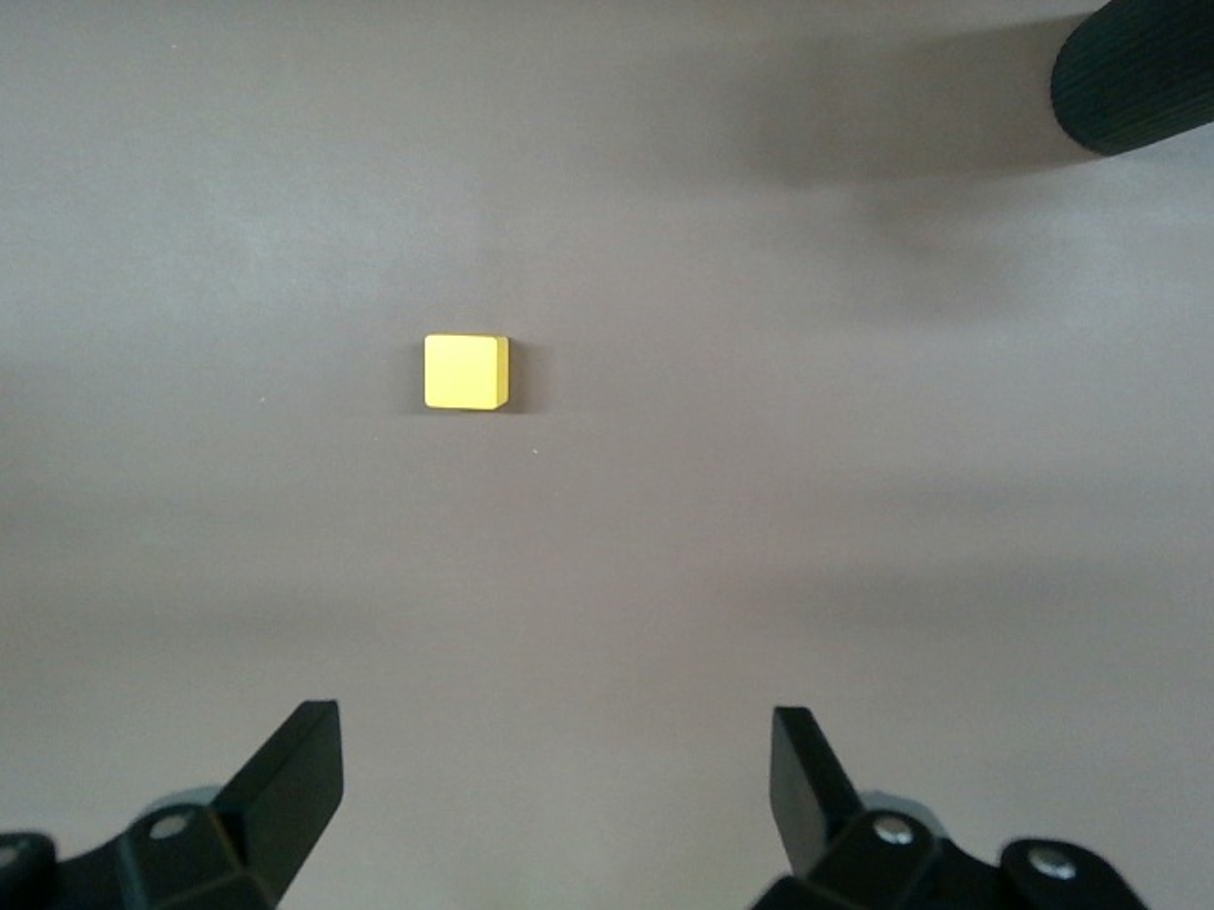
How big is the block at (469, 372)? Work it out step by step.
Real size ≈ 6.1 cm
Opposite edges: (423, 372), (511, 372)
Apparent size = 511 - 423 = 88 px
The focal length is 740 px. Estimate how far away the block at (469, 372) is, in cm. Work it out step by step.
Distance = focal length × real size / apparent size = 740 × 6.1 / 88 = 51.3 cm
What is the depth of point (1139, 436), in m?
0.539
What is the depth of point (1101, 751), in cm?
58.2
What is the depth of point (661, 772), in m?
0.601
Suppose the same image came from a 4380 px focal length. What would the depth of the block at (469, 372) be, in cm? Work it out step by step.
Distance = focal length × real size / apparent size = 4380 × 6.1 / 88 = 303.6 cm
